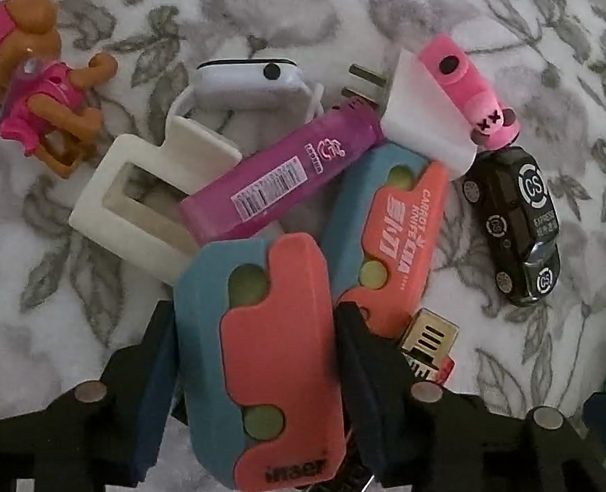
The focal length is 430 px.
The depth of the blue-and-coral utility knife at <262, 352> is 10.5 cm.
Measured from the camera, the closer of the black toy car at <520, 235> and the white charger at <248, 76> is the white charger.
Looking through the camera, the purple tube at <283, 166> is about 12.3 cm away.
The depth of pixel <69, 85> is 12.4 cm.
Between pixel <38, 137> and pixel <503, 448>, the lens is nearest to pixel <503, 448>.
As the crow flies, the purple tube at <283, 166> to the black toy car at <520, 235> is 10.7 cm.
